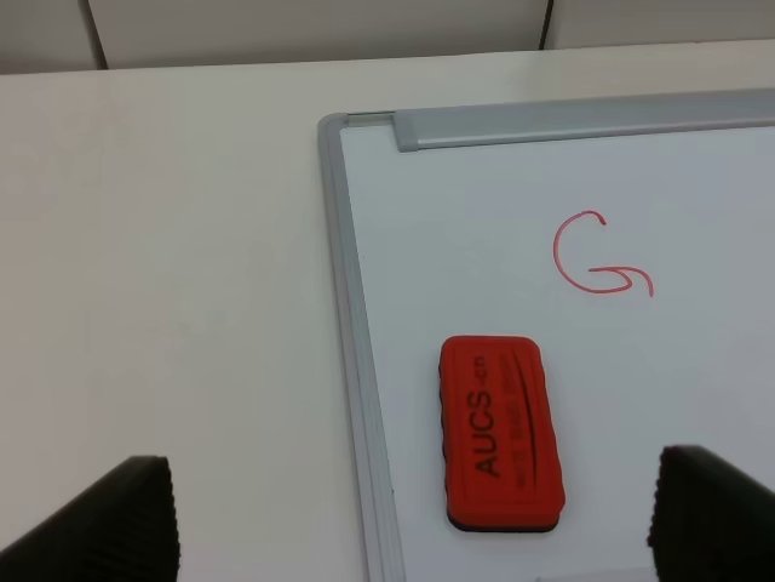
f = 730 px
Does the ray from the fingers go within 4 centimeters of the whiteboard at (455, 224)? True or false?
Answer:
False.
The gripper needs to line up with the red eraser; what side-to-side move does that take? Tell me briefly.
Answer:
Should be 5.2 centimeters right.
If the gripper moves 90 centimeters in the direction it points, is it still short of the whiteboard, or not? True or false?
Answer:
False.
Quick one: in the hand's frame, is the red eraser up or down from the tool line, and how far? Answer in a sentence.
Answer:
It's 14.8 centimeters down.
